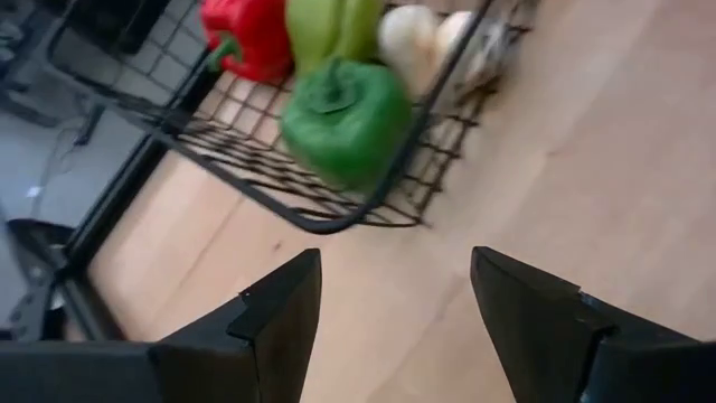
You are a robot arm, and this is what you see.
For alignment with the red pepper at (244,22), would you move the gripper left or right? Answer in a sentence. The answer is left.
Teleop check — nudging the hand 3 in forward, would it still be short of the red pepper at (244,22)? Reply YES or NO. YES
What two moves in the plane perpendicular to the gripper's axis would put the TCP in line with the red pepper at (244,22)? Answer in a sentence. Shift 3.8 in left and 3.6 in up.
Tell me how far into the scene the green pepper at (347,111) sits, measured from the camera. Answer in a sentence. I'd estimate 7.8 in.
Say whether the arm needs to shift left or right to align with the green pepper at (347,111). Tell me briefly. Should be left.
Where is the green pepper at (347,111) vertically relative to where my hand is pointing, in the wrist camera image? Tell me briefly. 1.4 in up in the tool frame.
